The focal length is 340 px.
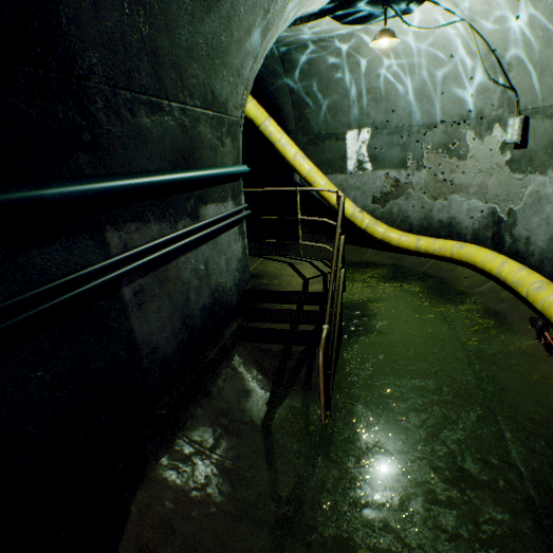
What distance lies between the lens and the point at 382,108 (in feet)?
24.7

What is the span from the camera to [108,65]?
2291 mm

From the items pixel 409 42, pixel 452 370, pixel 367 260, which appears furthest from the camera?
pixel 367 260

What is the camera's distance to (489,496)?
2656mm

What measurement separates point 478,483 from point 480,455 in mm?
337

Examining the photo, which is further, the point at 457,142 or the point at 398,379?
the point at 457,142

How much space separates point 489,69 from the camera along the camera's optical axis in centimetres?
546

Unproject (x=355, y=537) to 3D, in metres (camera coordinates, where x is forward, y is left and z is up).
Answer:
(2.48, -0.61, -1.99)

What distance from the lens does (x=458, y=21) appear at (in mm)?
5050

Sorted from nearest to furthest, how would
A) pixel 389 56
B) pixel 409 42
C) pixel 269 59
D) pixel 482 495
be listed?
pixel 482 495 → pixel 409 42 → pixel 389 56 → pixel 269 59

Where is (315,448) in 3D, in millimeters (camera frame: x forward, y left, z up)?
(3156, -380, -1646)

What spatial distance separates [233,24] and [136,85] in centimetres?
143

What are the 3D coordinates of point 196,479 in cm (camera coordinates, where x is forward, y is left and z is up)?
(277, 65, -167)

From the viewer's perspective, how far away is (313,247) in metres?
9.32

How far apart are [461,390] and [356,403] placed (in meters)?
1.29

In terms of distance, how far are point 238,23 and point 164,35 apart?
112cm

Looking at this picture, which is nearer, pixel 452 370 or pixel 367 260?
pixel 452 370

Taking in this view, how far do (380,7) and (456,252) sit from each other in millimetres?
4474

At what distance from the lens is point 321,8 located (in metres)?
5.25

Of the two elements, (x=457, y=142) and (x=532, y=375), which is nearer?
(x=532, y=375)

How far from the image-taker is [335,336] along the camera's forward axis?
3974 millimetres

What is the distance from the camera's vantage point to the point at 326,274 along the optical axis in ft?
17.4

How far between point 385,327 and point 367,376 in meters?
1.45
